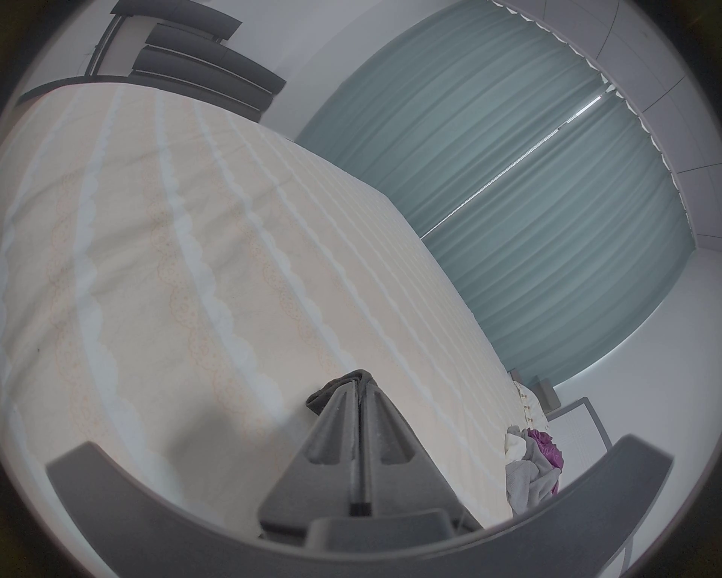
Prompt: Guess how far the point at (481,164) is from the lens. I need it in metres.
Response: 1.078 m

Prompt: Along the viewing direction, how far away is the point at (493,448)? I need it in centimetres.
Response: 28.2 cm

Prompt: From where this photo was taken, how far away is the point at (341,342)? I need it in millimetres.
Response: 178 mm

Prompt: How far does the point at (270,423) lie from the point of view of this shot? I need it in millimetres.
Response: 95 mm

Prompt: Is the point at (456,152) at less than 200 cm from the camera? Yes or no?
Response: Yes

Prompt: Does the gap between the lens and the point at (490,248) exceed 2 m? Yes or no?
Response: No

